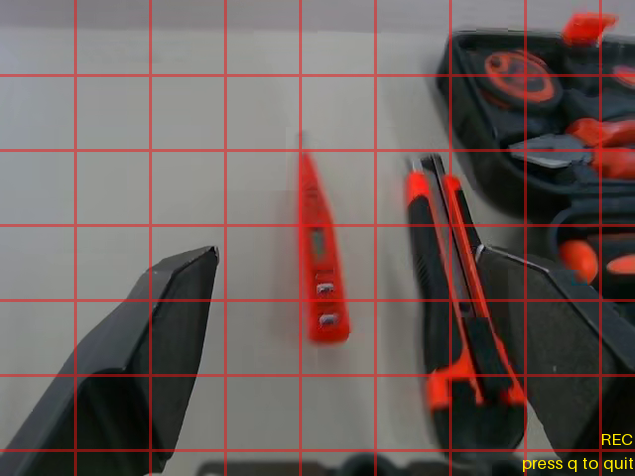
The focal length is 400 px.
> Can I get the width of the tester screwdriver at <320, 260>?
approx. 0.6 inches
